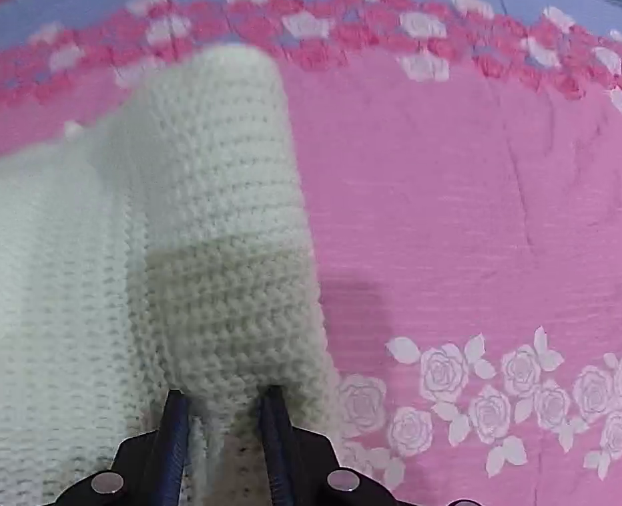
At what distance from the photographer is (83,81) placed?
9.90 inches

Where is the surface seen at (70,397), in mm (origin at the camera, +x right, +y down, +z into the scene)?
(-70, 42, 101)

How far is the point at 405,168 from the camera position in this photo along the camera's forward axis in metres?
0.211

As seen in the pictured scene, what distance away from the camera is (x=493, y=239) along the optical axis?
193mm

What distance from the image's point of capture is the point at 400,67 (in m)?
0.251

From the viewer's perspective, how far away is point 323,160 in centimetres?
21.2

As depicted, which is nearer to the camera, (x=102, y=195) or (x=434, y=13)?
(x=102, y=195)

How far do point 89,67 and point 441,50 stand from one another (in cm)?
25.9

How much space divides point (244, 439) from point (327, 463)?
0.029 meters

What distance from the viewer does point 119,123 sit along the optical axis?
0.498 feet

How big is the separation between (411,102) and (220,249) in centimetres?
17.7

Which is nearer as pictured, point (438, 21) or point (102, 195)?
point (102, 195)

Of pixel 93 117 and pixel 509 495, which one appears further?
pixel 93 117

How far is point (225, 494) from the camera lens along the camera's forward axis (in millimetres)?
94

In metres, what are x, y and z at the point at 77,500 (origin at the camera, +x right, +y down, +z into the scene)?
(-0.043, 0.047, 0.058)

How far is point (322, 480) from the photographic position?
0.076m

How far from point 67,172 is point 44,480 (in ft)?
0.399

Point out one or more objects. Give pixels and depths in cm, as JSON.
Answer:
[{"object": "bedsheet", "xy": [524, 229], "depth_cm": 19.6}]
